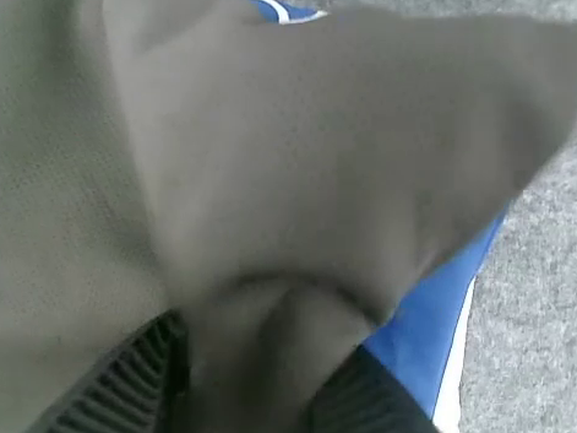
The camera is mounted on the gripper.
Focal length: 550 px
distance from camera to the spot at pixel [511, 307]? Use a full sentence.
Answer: The distance from the camera to the spot at pixel [511, 307] is 22.8 centimetres.
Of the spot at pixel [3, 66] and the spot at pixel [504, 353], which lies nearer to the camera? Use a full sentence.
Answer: Between the spot at pixel [3, 66] and the spot at pixel [504, 353], the one more in the foreground is the spot at pixel [3, 66].
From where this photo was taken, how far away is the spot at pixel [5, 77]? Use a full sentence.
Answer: The spot at pixel [5, 77] is at a depth of 11.7 centimetres.
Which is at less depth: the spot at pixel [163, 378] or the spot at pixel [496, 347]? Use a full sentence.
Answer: Out of the spot at pixel [163, 378] and the spot at pixel [496, 347], closest to the camera is the spot at pixel [163, 378].
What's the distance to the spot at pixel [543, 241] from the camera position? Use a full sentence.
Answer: From where the picture was taken, the spot at pixel [543, 241] is about 22.6 centimetres away.
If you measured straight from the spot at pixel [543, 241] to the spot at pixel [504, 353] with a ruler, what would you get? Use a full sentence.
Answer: Measured in 3D, the distance from the spot at pixel [543, 241] to the spot at pixel [504, 353] is 4.9 centimetres.
